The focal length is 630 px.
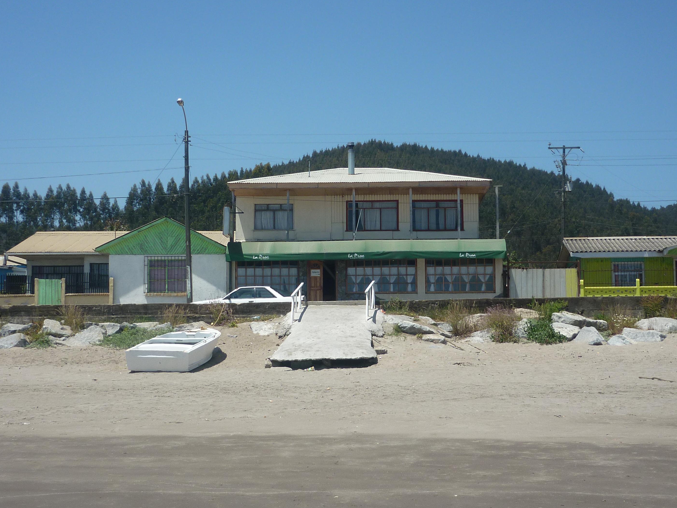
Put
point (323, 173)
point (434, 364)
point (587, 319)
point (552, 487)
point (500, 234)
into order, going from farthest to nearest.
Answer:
point (500, 234), point (323, 173), point (587, 319), point (434, 364), point (552, 487)

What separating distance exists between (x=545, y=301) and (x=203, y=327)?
1063 centimetres

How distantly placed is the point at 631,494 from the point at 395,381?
6259 millimetres

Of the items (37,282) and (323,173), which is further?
(323,173)

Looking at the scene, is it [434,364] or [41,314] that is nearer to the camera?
[434,364]

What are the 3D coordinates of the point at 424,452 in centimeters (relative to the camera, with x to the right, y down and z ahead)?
(106, 244, 763)

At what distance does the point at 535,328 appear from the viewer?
15793 millimetres

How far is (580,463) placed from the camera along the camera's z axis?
23.3 ft

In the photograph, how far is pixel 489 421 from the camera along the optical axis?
9.18 meters

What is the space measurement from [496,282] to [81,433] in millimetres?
21802

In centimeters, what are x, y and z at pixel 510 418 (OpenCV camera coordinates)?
(262, 250, 939)

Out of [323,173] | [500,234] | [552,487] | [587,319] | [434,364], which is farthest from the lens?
[500,234]

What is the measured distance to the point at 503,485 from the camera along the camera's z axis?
20.9 ft

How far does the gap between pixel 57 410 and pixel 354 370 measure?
5.56 metres

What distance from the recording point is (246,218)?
2940 cm

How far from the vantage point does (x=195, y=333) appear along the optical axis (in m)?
15.4

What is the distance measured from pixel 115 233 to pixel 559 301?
26485mm

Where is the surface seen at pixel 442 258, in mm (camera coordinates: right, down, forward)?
(4586, 184, 27370)

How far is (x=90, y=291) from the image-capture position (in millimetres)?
31100

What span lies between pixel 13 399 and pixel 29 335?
22.2ft

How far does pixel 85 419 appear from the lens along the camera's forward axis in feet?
32.1

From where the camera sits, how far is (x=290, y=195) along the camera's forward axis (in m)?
29.4

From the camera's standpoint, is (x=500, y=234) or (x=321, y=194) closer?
(x=321, y=194)
